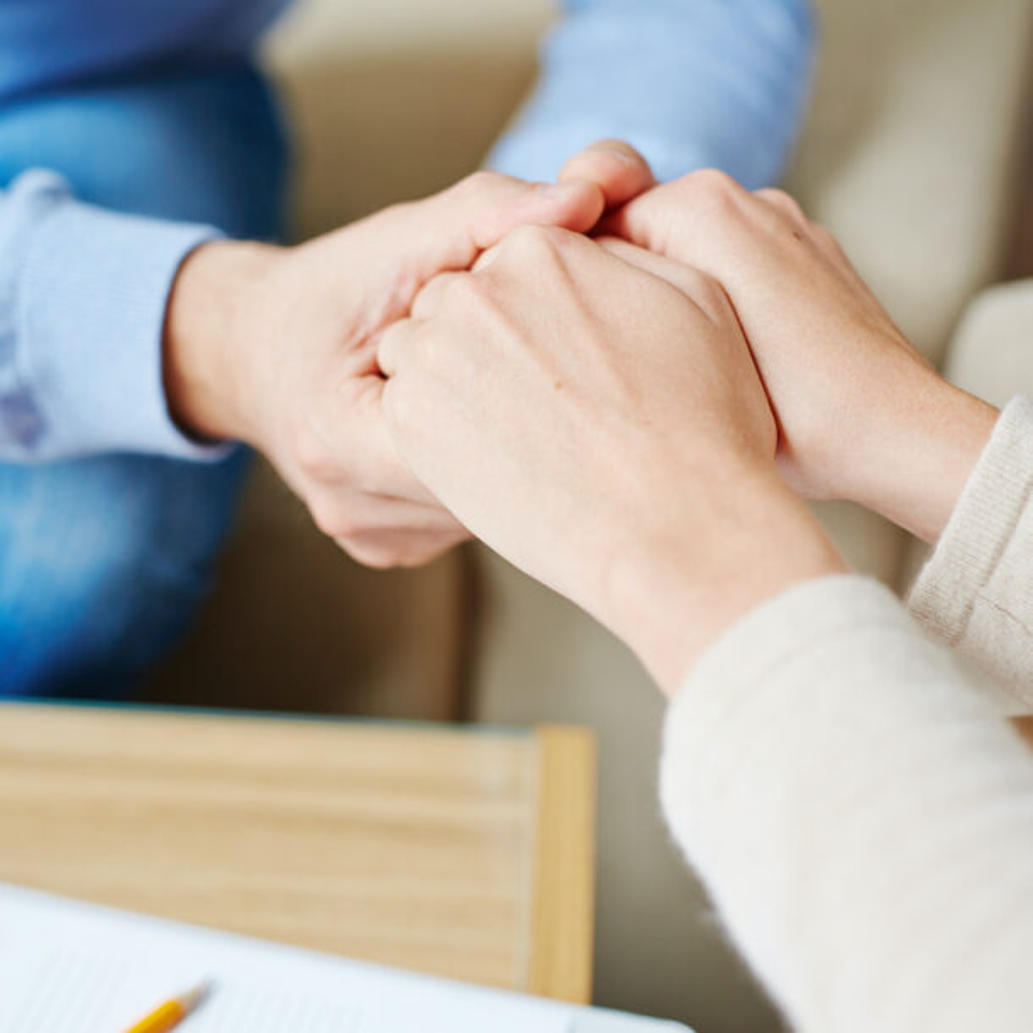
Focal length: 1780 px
depth of the point at (783,817)
47.0 centimetres

I'm trying to tell which is farther from the camera, the point at (190,878) or the point at (598,392).
the point at (190,878)

Compute the depth of the yellow pencil at (171,1011) in camera coordinates.
59.8 centimetres

Find the distance between the point at (497,381) and the camera.
58.5 centimetres

